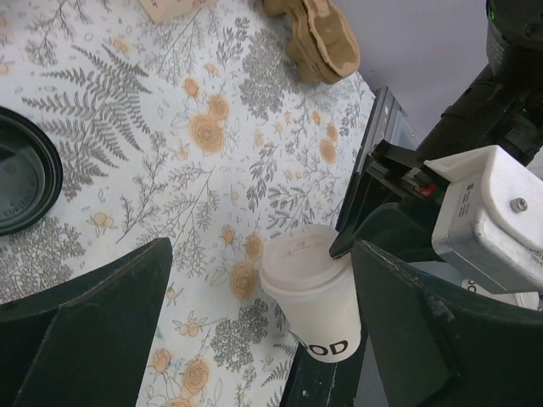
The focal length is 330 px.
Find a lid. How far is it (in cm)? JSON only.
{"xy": [30, 165], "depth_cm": 24.8}
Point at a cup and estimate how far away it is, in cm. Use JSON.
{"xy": [311, 284], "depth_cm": 27.3}
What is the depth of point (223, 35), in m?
0.43
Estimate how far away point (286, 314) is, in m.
0.31
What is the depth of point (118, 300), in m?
0.10
